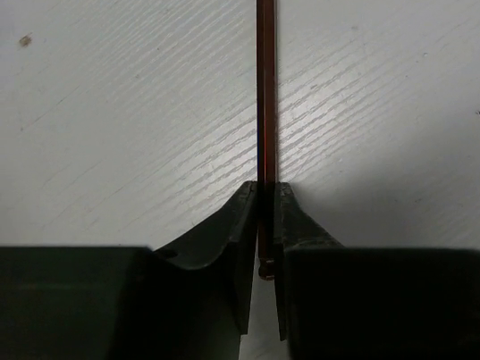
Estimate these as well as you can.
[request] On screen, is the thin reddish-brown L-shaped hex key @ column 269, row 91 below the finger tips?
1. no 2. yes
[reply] 1
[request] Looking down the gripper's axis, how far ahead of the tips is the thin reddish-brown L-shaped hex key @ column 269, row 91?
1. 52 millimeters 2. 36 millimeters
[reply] 2
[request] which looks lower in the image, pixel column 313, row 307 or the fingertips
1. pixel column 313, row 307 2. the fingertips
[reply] 1
